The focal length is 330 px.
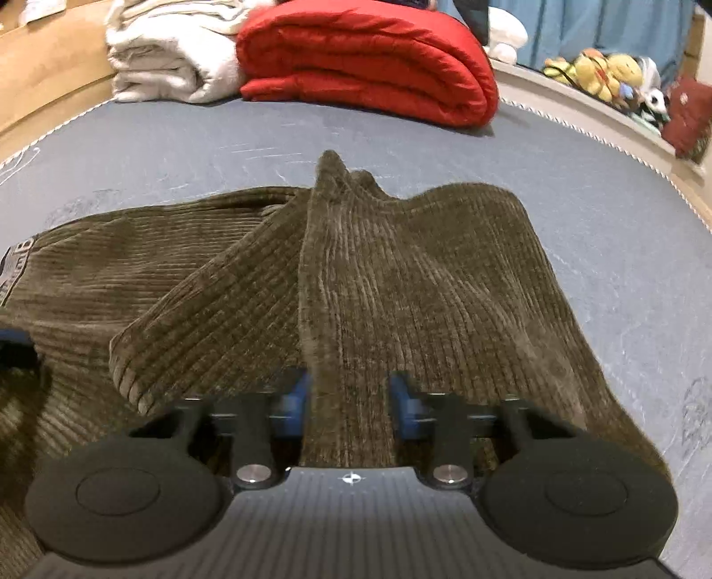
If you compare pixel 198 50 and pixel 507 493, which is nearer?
pixel 507 493

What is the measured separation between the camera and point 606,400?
15.9cm

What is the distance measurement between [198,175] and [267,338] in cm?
33.8

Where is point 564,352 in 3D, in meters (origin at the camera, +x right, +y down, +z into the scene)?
(0.134, 0.033, 0.180)

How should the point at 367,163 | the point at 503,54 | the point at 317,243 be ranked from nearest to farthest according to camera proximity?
the point at 317,243 → the point at 367,163 → the point at 503,54

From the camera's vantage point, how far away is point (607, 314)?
0.878 ft

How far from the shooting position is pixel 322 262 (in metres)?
0.18

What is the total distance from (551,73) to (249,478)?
5.216 ft

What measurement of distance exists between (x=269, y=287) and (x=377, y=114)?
1.939ft

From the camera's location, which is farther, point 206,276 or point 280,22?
point 280,22

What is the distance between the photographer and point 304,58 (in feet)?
1.86

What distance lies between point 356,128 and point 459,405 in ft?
1.85

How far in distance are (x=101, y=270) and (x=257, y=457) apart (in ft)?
0.91

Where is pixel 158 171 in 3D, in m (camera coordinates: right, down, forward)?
(-0.282, -0.187, 0.400)

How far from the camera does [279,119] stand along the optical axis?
56.4 cm

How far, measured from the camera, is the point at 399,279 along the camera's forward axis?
18.5cm

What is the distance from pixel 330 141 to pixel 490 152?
29.0 centimetres

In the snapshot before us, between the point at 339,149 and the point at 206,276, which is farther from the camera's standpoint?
the point at 339,149

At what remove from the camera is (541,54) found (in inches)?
43.38

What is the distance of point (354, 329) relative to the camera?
0.15 m

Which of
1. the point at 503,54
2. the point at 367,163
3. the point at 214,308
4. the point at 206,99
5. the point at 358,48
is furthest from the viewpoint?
the point at 503,54

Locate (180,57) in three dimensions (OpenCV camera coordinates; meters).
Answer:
(-0.437, -0.612, 0.591)

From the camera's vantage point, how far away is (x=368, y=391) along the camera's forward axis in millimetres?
136
